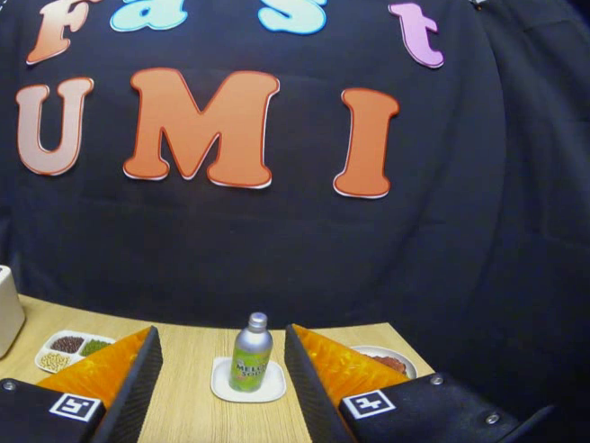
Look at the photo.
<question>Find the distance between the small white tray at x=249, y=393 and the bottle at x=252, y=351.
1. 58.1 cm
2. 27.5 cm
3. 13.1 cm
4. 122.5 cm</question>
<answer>3. 13.1 cm</answer>
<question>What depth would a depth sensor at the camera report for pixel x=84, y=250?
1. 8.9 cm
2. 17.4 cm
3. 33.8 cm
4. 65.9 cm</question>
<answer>4. 65.9 cm</answer>
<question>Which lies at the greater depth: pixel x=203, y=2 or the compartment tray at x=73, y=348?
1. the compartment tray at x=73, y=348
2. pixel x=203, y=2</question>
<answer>2. pixel x=203, y=2</answer>
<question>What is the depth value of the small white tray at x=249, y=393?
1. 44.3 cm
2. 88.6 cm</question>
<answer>1. 44.3 cm</answer>
